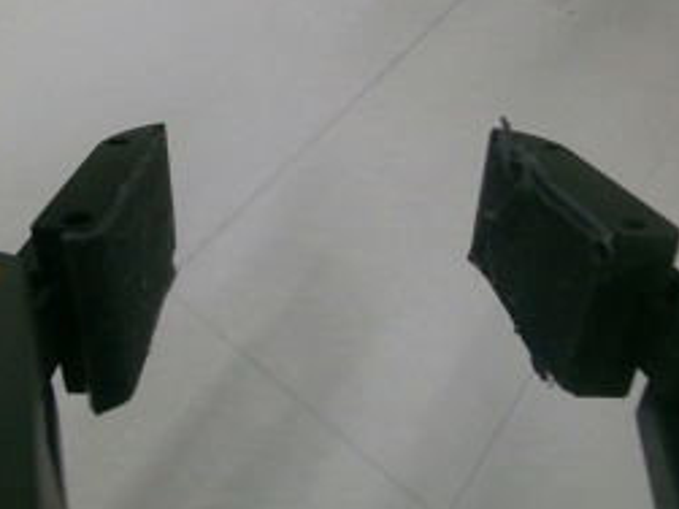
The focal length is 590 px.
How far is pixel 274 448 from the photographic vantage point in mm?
144

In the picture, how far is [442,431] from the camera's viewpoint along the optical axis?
0.15 metres

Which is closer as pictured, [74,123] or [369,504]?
[369,504]

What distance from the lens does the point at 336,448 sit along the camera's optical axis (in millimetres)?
147

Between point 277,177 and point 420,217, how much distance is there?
46mm

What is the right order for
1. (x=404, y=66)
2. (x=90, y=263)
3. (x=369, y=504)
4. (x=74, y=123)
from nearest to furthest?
(x=90, y=263) → (x=369, y=504) → (x=74, y=123) → (x=404, y=66)

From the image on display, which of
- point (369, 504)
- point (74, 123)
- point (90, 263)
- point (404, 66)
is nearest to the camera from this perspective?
point (90, 263)

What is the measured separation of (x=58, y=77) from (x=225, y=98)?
0.06 m

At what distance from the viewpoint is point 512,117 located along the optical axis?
20.6 cm

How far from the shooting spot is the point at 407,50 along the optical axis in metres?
0.21

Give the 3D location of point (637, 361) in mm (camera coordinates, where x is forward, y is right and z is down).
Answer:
(89, 42, 15)

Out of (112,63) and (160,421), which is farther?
(112,63)

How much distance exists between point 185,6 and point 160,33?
1.6 centimetres

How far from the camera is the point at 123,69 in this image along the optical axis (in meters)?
0.19

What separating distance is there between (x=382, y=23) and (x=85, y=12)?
0.11 m

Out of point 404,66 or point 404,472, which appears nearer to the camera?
point 404,472

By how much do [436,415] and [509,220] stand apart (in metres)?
0.07

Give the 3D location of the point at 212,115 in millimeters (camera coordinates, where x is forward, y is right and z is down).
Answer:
(188, -42, -46)

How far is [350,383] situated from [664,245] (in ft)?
0.30

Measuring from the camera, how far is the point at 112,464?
137 mm

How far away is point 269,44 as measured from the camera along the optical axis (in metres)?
0.21

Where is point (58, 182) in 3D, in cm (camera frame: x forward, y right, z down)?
(16.8, -8.5, -2.1)

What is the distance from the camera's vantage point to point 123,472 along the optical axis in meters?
0.14
